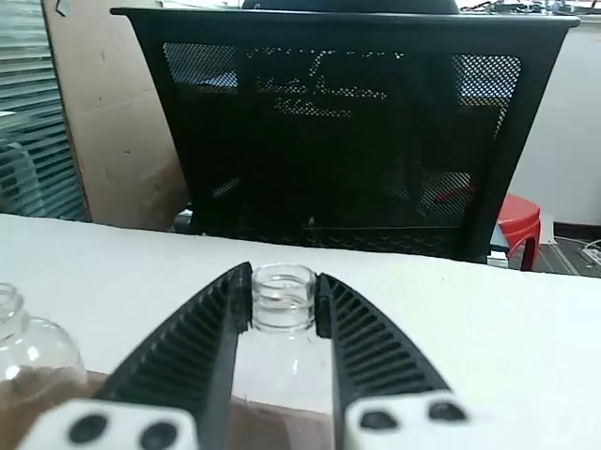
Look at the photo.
How far does the point at [145, 185] lie from the point of view of this shot, in millimetres? Answer in JSON.
=> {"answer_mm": 983}
in the picture how much farther away the point at [411, 156] is than the point at [443, 330]
Measure in millimetres. Answer in JSON.
=> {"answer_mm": 240}
How much distance separates the camera from the point at [122, 104], in millimetres? Answer in JSON.
=> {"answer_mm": 868}
How far is the point at [361, 133] from where the picture was taken, in millimetres? Answer in JSON.
=> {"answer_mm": 543}
Depth to the point at [531, 165], please. Measure in millimetres. Answer in JSON.
=> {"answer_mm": 1499}
How far off is the point at [157, 303] from whoever took this picture, in millimetres? Answer in JSON.
=> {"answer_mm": 337}
How far would I have to move to get from the point at [145, 185] to the point at [531, 165] in a straight line, in millimetres? Answer in JSON.
=> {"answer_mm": 1284}
